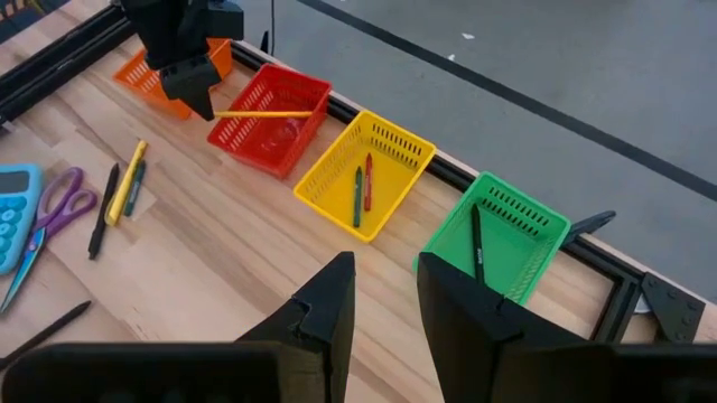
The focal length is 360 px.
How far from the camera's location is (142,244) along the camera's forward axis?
47.3cm

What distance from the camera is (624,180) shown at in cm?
137.6

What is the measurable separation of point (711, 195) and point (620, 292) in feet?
4.568

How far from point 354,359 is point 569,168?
53.00 inches

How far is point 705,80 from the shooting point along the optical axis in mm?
1574

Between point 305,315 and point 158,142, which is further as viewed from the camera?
point 158,142

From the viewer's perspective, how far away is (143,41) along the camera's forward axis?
383 millimetres

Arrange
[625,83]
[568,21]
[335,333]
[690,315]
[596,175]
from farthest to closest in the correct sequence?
[568,21] → [625,83] → [596,175] → [690,315] → [335,333]

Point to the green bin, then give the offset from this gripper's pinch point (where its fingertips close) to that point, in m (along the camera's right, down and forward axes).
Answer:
[500,242], offset (0.168, 0.029, 0.340)

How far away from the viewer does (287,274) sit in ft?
1.463

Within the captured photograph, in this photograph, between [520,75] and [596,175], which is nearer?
[596,175]

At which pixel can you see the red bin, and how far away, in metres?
(269, 123), 0.550 metres

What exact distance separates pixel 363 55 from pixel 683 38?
4.949 ft

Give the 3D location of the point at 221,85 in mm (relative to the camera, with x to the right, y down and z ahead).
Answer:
(-220, -194, 593)

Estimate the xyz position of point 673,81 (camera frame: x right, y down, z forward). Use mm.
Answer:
(1400, -541, 1583)

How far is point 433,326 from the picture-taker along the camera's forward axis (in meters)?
0.091

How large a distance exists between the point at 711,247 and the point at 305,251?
4.989 ft

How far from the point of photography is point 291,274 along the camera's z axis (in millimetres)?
446

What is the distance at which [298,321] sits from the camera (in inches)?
2.53
